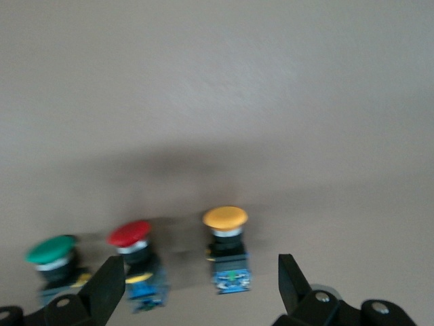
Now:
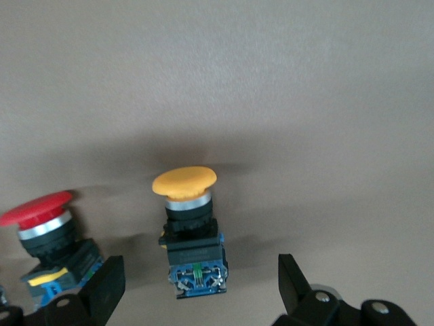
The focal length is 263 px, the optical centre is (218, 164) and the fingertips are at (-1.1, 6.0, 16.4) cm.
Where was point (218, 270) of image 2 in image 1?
[246, 276]
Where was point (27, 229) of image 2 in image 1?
[126, 247]
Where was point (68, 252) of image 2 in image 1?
[146, 262]
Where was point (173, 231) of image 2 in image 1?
[217, 249]
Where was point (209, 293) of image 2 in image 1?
[239, 290]
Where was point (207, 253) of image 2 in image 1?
[239, 264]
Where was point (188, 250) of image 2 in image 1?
[227, 262]
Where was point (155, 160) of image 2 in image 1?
[204, 201]
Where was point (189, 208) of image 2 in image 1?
[229, 236]
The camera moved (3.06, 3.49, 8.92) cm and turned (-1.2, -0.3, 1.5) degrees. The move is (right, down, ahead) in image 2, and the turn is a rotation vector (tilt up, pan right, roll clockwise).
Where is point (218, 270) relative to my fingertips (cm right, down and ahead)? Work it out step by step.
Match in image 1: (246, 276)
Lens distortion: small
Without the rotation = (246, 276) rotated by (1.2, 0.3, -1.5) degrees = (250, 269)
Parallax in x = 250 - 218 = 32 px
Pixels from centre = 250 - 218 = 32 px
Depth = (focal length × move right - pixels from centre × move ahead) / parallax = (263 × 3.06 - 32 × 8.92) / 32 = (804.78 - 285.44) / 32 = 519.34 / 32 = 16.2 cm
Right of the camera = (x - centre x) × depth / focal length = (218 - 218) × 16.2 / 263 = 0.0 cm
Down from the camera = (y - centre y) × depth / focal length = (270 - 164) × 16.2 / 263 = 6.5 cm
Offset = (right, down, depth) - fingertips = (0.0, 6.5, 16.2) - (-1.1, 6.0, 16.4) = (1.1, 0.5, -0.2) cm
Between the fingers? yes
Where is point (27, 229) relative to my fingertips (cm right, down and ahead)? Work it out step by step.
Match in image 1: (126, 247)
Lens distortion: small
Without the rotation = (126, 247) rotated by (1.2, 0.3, -1.5) degrees = (130, 243)
Parallax in x = 130 - 27 = 103 px
Pixels from centre = 130 - 218 = -88 px
Depth = (focal length × move right - pixels from centre × move ahead) / parallax = (263 × 3.06 - (-88) × 8.92) / 103 = (804.78 - (-784.96)) / 103 = 1589.74 / 103 = 15.4 cm
Right of the camera = (x - centre x) × depth / focal length = (27 - 218) × 15.4 / 263 = -11.2 cm
Down from the camera = (y - centre y) × depth / focal length = (229 - 164) × 15.4 / 263 = 3.8 cm
Offset = (right, down, depth) - fingertips = (-11.2, 3.8, 15.4) - (-1.1, 6.0, 16.4) = (-10.1, -2.2, -1.0) cm
Between the fingers? no
